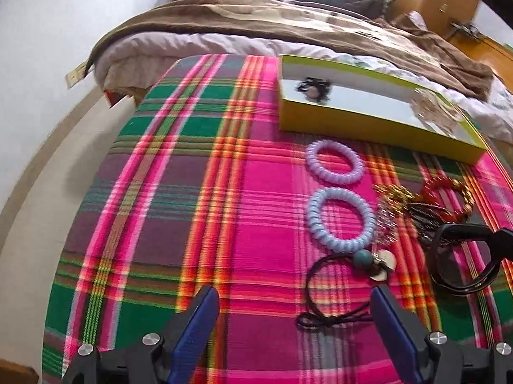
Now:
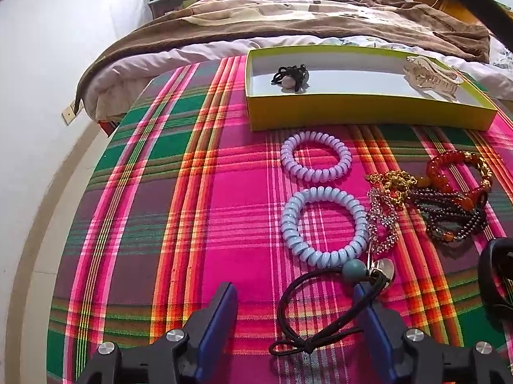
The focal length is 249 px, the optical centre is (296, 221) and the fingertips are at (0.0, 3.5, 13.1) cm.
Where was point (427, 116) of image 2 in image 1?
[427, 145]
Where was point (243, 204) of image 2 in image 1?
[271, 190]
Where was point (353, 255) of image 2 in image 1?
[362, 246]
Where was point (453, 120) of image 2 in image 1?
[448, 152]
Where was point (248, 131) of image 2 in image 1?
[275, 129]
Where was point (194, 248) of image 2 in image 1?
[227, 221]
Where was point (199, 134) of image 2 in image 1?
[229, 122]
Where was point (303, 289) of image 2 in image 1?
[322, 268]
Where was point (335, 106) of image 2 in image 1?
[353, 123]
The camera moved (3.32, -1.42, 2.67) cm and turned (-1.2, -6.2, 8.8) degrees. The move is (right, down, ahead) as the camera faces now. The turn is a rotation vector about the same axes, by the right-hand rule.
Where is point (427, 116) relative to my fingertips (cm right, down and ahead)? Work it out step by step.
Match in image 1: (427, 145)
Lens distortion: too large to triangulate
Estimated depth ~ 20.5 cm
Right of the camera ~ 12.9 cm
Down from the camera ~ -10.4 cm
Offset = (right, down, depth) - fingertips = (12.9, -10.4, 20.5) - (0.0, 3.5, 13.1) = (12.9, -13.9, 7.4) cm
Is that point where the fingertips would close? no
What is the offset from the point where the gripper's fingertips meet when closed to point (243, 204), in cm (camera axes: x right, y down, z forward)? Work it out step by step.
Match in image 1: (271, 190)
Lens distortion: small
With the camera's turn undone = (271, 190) rotated by (1.2, 6.2, -8.8) degrees = (293, 187)
Shift in x = 293 - 243 = 50 px
Pixels from centre = 293 - 296 = -3 px
Depth = (focal length * move right - pixels from centre * move ahead) / shift = (249 * 3.32 - (-3) * 2.67) / 50 = (826.68 - (-8.01)) / 50 = 834.69 / 50 = 16.7 cm
Right of the camera = (x - centre x) * depth / focal length = (243 - 296) * 16.7 / 249 = -3.6 cm
Down from the camera = (y - centre y) * depth / focal length = (204 - 221) * 16.7 / 249 = -1.1 cm
Offset = (right, down, depth) - fingertips = (-3.6, -1.1, 16.7) - (0.0, 3.5, 13.1) = (-3.6, -4.6, 3.6) cm
Is that point where the fingertips would close? no
